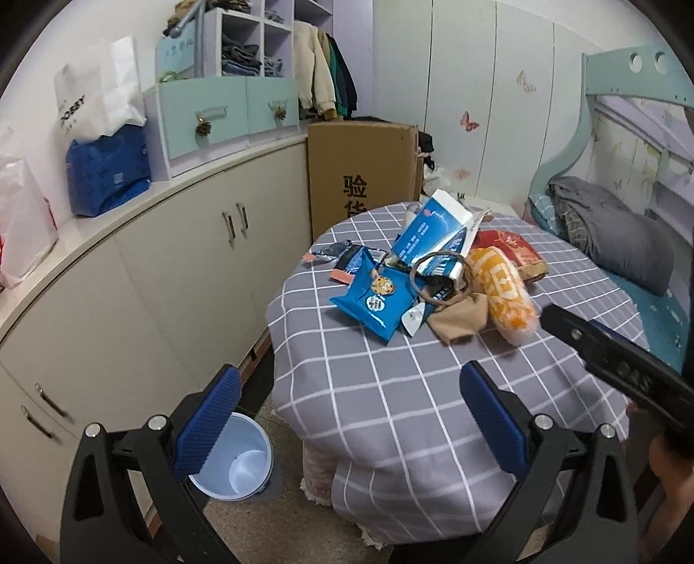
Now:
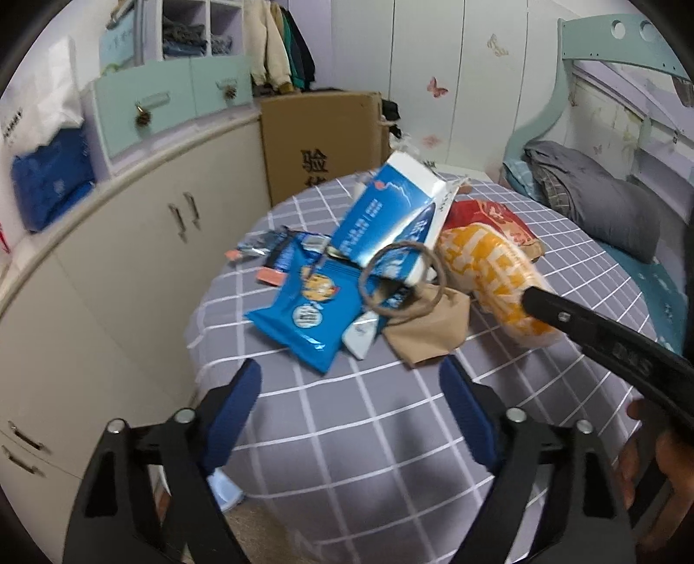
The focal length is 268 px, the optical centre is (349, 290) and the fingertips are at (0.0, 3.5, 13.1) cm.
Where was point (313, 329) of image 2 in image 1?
[379, 313]
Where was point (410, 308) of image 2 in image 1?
[452, 299]
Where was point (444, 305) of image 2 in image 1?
[469, 301]
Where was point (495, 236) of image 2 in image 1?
[499, 257]
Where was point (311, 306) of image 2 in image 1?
[377, 297]
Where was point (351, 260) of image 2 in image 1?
[407, 265]
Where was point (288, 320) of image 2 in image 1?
[363, 305]
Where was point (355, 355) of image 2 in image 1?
[407, 333]
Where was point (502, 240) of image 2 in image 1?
[504, 260]
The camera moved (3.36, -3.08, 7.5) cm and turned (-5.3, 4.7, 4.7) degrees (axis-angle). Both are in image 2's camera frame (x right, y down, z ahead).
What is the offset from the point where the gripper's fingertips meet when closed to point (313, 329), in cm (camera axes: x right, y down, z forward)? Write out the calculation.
In image 1: (379, 313)
Lens distortion: small
With the camera's turn undone = (379, 313) rotated by (5.3, -4.7, -4.7) degrees = (358, 286)
Parallax in x = 358 - 313 = 45 px
Pixels from centre = 358 - 349 = 9 px
Depth = (focal length · move right - pixels from centre · move ahead) / parallax = (268 · 3.36 - 9 · 7.5) / 45 = (900.48 - 67.5) / 45 = 832.98 / 45 = 18.5 cm
Right of the camera = (x - centre x) · depth / focal length = (313 - 349) · 18.5 / 268 = -2.5 cm
Down from the camera = (y - centre y) · depth / focal length = (329 - 290) · 18.5 / 268 = 2.7 cm
From the fingertips = (right, down, depth) - fingertips = (-2.5, 2.7, 18.5) - (0.0, 3.5, 13.1) = (-2.5, -0.8, 5.4) cm
Between the fingers? no
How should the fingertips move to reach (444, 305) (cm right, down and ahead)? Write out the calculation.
In image 1: (469, 301)
Lens distortion: small
With the camera's turn undone = (469, 301) rotated by (5.3, -4.7, -4.7) degrees = (443, 268)
Parallax in y = 268 - 305 = -37 px
Pixels from centre = 268 - 290 = -22 px
Depth = (focal length · move down - pixels from centre · move ahead) / parallax = (268 · (-3.08) - (-22) · 7.5) / (-37) = (-825.44 - (-165)) / (-37) = -660.44 / (-37) = 17.8 cm
Right of the camera ≈ 6.7 cm
Down from the camera ≈ 1.1 cm
From the fingertips = (right, down, depth) - fingertips = (6.7, 1.1, 17.8) - (0.0, 3.5, 13.1) = (6.7, -2.4, 4.7) cm
Between the fingers? no
